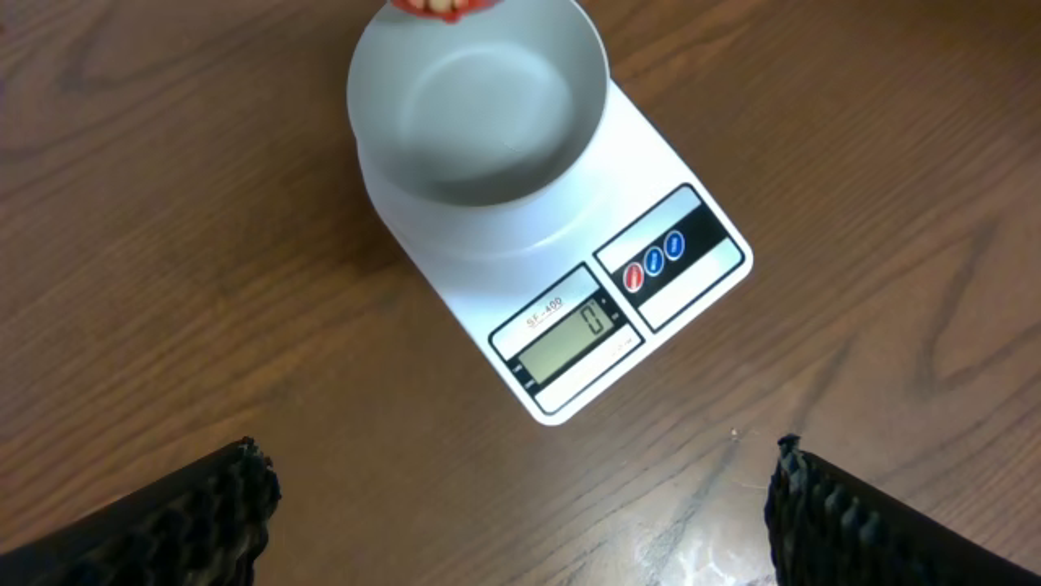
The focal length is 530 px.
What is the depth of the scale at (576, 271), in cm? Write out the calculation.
Physical size ~ 15.0 cm
Edges: (444, 301), (659, 135)
Size in pixels = sqrt((659 - 444)**2 + (301 - 135)**2) = 272 px
Depth = focal length * physical size / size in pixels = 530 * 15.0 / 272 = 29.2 cm
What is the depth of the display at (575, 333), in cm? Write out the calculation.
Physical size ~ 5.2 cm
Edges: (529, 370), (604, 310)
Size in pixels = sqrt((604 - 529)**2 + (370 - 310)**2) = 96 px
Depth = focal length * physical size / size in pixels = 530 * 5.2 / 96 = 28.7 cm
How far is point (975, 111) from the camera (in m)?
0.313
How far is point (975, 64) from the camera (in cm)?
31.7
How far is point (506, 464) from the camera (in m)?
0.294
